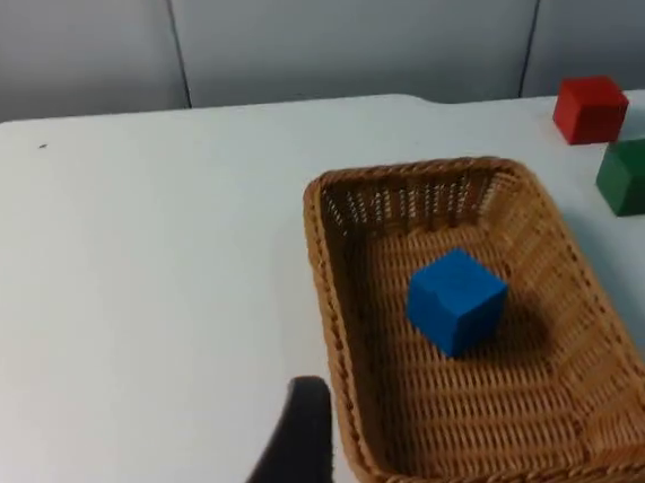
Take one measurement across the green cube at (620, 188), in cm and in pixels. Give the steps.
Real size ≈ 6.6 cm
Opposite edges: (620, 142), (620, 216)
Size in pixels = 216 − 142 = 74 px
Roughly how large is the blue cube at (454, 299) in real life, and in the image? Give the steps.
Real size ≈ 7.7 cm
Opposite edges: (419, 269), (492, 333)
Size in pixels = √((492 − 419)² + (333 − 269)²) = 97 px
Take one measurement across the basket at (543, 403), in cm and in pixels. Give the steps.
Real size ≈ 19.7 cm
Opposite edges: (326, 342), (614, 312)
Size in pixels = √((614 − 326)² + (342 − 312)²) = 290 px
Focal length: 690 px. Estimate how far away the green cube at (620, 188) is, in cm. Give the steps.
Distance from the camera = focal length × real size ÷ size in pixels = 690 × 6.6 ÷ 74 = 61.5 cm
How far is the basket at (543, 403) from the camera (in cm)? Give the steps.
Distance from the camera = focal length × real size ÷ size in pixels = 690 × 19.7 ÷ 290 = 46.9 cm
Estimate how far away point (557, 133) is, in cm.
72.8
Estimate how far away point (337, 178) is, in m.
0.59
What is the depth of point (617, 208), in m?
0.63
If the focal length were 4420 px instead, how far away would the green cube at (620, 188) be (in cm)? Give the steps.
Distance from the camera = focal length × real size ÷ size in pixels = 4420 × 6.6 ÷ 74 = 394.2 cm
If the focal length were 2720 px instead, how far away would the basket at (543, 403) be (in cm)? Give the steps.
Distance from the camera = focal length × real size ÷ size in pixels = 2720 × 19.7 ÷ 290 = 184.8 cm
